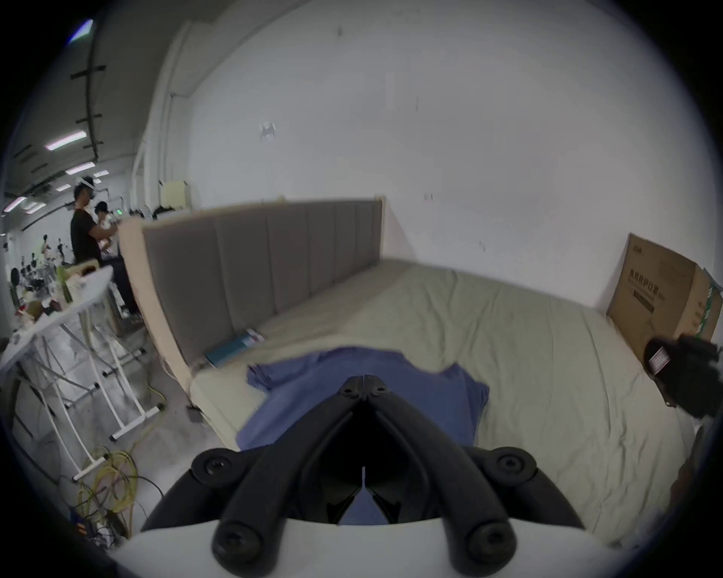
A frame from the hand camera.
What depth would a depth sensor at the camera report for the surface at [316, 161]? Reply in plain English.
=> The z-distance from the camera to the surface at [316, 161] is 129.1 centimeters.
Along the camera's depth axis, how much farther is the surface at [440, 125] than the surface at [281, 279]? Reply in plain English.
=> The surface at [440, 125] is farther from the camera than the surface at [281, 279] by 23.3 centimeters.
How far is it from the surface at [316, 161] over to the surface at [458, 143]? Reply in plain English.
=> The distance of the surface at [316, 161] from the surface at [458, 143] is about 92.7 centimeters.
